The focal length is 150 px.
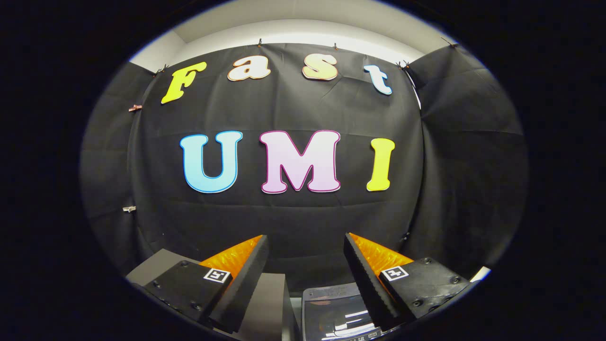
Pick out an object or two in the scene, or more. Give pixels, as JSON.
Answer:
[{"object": "grey box-like block", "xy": [267, 303]}, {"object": "washing machine", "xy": [338, 315]}]

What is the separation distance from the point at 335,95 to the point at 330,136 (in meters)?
0.105

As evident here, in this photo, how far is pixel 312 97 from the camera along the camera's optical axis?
0.256 m

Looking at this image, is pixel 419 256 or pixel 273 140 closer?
pixel 273 140

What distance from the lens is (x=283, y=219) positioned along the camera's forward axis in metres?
0.272

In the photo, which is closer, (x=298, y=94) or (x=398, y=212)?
(x=298, y=94)

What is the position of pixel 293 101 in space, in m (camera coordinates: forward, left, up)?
(0.247, 0.025, 0.148)

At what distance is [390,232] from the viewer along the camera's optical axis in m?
0.354

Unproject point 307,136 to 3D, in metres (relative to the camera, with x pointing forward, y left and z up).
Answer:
(0.259, 0.000, 0.074)

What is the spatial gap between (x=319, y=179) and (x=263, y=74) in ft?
0.858

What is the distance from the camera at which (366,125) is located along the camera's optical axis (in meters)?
0.295

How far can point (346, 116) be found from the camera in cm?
28.0

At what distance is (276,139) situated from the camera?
24.5 centimetres

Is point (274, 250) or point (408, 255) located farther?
point (408, 255)

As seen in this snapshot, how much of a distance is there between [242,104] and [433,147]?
495 mm

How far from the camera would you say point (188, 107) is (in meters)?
0.194

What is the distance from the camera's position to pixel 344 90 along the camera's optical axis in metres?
0.274

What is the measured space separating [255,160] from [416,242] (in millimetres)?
536
